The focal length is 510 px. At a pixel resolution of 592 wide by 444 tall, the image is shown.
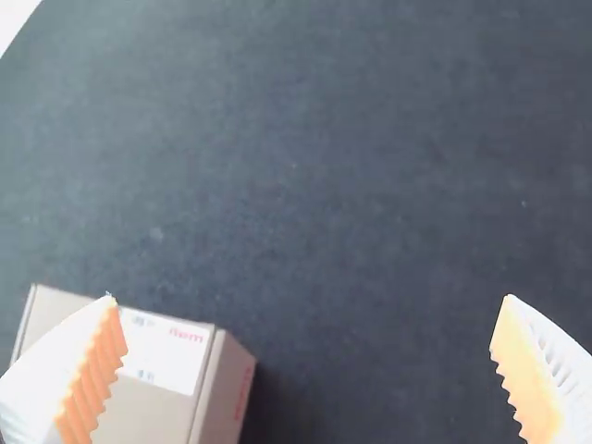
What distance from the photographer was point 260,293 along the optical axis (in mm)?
424

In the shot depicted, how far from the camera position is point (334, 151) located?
1.571 ft

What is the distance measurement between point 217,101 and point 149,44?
0.565ft

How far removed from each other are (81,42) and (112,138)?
0.244 metres

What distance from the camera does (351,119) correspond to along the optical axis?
19.44 inches

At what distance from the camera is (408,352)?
1.248ft

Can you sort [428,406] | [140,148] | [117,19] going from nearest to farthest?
[428,406] → [140,148] → [117,19]

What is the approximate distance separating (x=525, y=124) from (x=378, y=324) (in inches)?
10.03

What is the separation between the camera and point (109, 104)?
1.861ft

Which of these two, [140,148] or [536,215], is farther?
[140,148]

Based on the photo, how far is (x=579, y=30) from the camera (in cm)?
51.7

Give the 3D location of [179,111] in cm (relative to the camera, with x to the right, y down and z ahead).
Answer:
(-13.7, -13.5, 53.8)

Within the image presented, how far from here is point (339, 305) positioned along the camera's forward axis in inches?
16.07

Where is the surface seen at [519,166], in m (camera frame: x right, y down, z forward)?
(0.205, -0.064, 0.440)

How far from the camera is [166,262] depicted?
452 millimetres

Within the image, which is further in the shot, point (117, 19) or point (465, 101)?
point (117, 19)

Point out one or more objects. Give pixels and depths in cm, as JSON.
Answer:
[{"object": "box", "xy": [158, 388], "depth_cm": 30.5}]

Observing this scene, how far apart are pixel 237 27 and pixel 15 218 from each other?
14.33 inches
